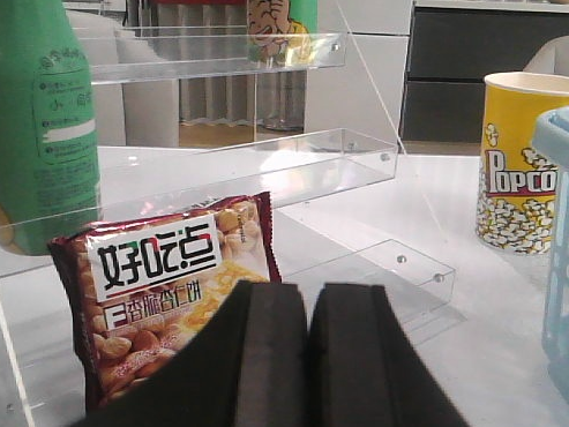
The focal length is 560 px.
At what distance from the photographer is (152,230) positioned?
13.48 inches

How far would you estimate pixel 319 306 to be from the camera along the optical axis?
0.341 feet

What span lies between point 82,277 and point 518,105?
1.397ft

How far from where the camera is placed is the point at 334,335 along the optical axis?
0.093 meters

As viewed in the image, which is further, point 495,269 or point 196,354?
point 495,269

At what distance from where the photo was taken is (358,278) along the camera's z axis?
546 millimetres

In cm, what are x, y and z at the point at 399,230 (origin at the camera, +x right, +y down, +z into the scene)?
(13.4, 1.9, 65.1)

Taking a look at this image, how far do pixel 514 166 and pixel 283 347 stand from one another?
52.9 cm

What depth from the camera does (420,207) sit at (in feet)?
2.361

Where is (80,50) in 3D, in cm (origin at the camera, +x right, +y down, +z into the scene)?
(-12.1, -9.7, 34.0)

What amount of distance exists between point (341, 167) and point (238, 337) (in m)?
0.401

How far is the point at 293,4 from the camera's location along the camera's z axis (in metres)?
0.491

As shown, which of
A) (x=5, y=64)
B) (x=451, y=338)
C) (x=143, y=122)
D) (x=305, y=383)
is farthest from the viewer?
(x=143, y=122)

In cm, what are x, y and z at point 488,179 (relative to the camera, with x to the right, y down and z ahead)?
(21.7, -3.6, 59.1)

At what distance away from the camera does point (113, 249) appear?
0.329 meters

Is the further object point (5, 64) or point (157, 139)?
point (157, 139)

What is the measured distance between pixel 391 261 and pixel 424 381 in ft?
1.643

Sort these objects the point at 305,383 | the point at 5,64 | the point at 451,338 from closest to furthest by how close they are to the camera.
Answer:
1. the point at 305,383
2. the point at 5,64
3. the point at 451,338

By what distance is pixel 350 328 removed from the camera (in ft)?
0.314

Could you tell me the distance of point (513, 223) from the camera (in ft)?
1.924

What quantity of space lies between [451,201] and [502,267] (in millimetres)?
185

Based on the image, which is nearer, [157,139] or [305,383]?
[305,383]

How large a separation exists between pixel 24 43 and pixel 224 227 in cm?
15.4
